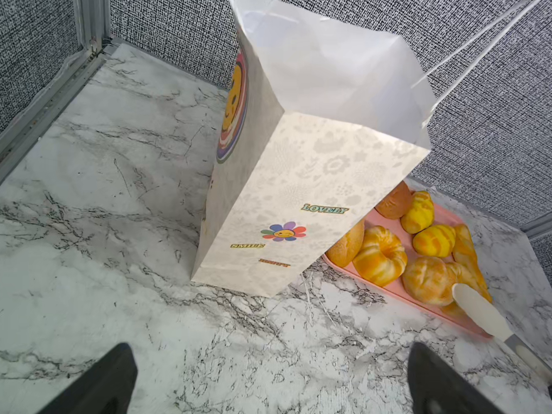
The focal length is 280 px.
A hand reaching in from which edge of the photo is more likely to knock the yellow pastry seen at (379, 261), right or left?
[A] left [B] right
[B] right
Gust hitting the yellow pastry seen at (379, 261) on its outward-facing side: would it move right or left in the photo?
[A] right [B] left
[B] left
